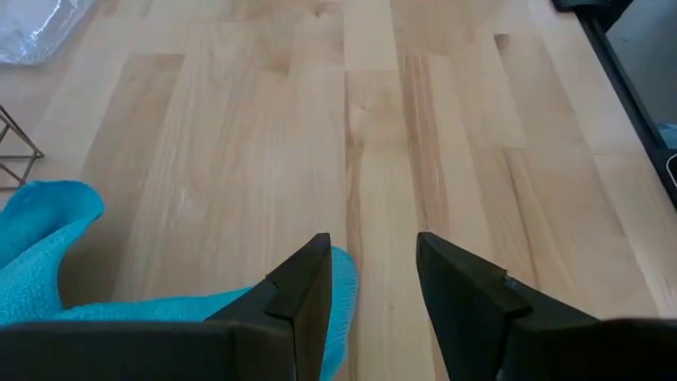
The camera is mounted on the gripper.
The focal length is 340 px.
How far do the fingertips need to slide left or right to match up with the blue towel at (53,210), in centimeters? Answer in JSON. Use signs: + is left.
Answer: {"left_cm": 18.0}
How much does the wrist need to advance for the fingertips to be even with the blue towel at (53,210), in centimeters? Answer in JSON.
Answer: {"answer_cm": 8.8}
